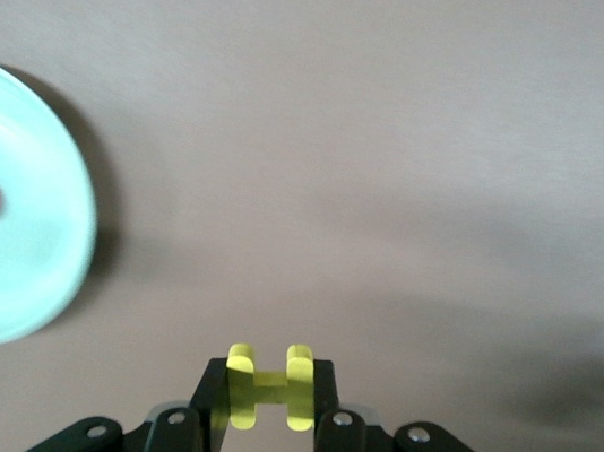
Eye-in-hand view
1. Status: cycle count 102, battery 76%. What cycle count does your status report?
My cycle count is 102.
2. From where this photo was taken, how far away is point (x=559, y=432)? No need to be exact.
In this image, the depth of point (x=559, y=432) is roughly 353 millimeters.
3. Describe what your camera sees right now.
I see a plain greyish surface with part of a round turquoise object at the left, and a yellow H-shaped piece between the black jaws of my gripper at the bottom.
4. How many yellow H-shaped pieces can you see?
I can see one yellow H-shaped piece.
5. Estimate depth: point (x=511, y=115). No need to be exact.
In this image, the depth of point (x=511, y=115) is roughly 300 millimeters.
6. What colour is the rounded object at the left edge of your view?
It is a light turquoise colour.
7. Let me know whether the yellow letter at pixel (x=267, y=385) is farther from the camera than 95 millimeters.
Yep
